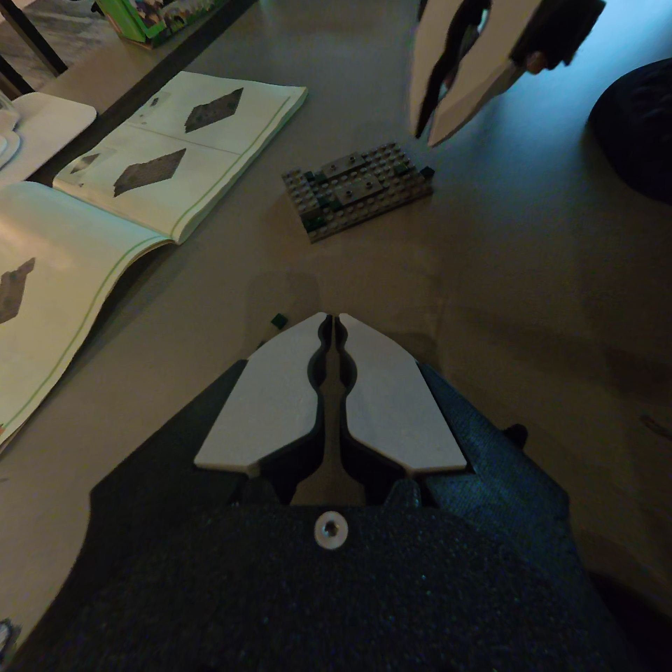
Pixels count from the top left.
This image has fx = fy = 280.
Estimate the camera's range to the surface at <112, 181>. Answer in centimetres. Estimated at 25.8 cm.
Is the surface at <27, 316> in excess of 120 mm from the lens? yes
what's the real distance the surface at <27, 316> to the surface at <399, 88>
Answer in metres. It's about 0.360 m.
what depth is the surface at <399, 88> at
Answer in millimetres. About 260 mm from the camera.
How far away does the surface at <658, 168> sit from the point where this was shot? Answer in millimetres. Maybe 171 mm.
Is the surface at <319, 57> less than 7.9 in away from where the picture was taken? no
